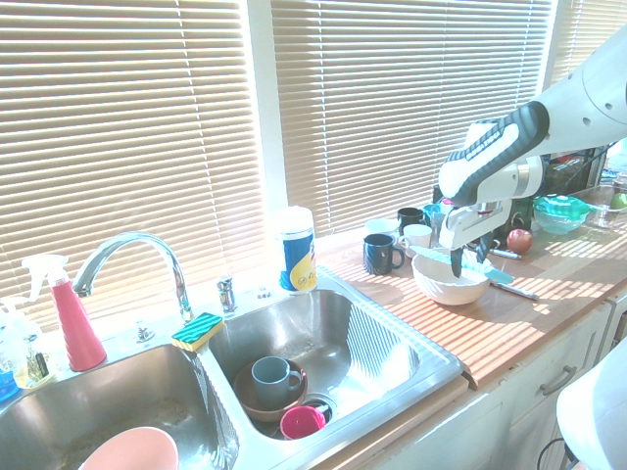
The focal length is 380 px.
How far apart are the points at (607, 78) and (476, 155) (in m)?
0.200
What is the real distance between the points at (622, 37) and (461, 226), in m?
0.433
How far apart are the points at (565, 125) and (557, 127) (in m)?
0.009
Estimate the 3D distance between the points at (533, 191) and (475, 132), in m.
0.152
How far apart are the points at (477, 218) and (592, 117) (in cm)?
37.9
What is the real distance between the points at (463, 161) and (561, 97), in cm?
17.5
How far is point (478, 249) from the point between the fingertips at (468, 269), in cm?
5.5
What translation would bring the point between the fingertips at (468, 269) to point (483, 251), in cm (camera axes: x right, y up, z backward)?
3.3, 4.4, 0.4
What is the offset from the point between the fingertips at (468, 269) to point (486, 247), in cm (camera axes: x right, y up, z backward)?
3.5, 5.4, 1.5
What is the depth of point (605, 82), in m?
0.418
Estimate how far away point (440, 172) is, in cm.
69.1
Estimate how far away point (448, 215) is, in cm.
77.3
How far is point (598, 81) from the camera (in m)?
0.426
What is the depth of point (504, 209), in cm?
85.5
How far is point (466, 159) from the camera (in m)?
0.622
